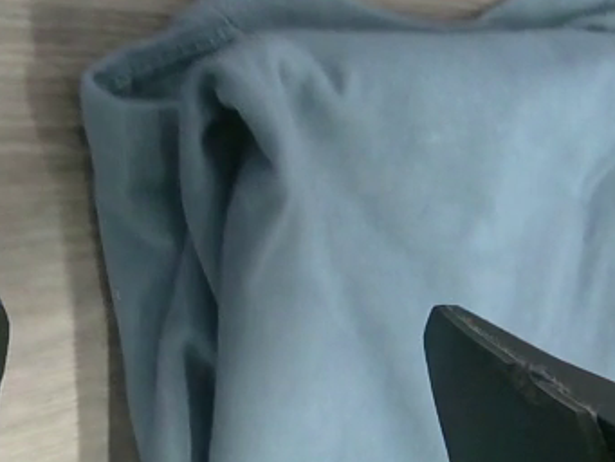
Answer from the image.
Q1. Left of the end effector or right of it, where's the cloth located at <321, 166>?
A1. Right

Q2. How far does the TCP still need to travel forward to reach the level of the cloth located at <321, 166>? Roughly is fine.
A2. Around 0.04 m

